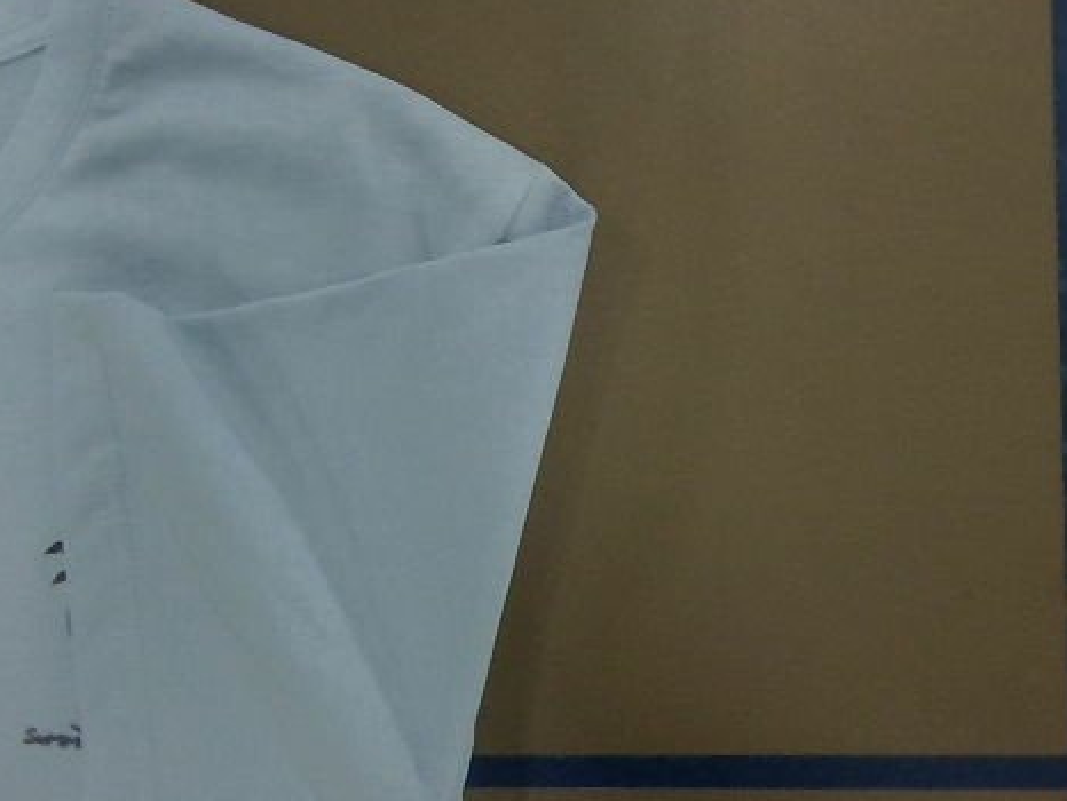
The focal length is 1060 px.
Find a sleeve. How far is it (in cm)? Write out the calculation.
Position in the image: (303, 468)
Opposite edges: (83, 505), (527, 505)
Size in the image = 527 − 83 = 444 px
Actual size ≈ 13.7 cm
Distance from the camera = focal length × actual size ÷ size in the image = 1060 × 13.7 ÷ 444 = 32.7 cm
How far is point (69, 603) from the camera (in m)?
0.324
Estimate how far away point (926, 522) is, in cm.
31.4
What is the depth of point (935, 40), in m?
0.322
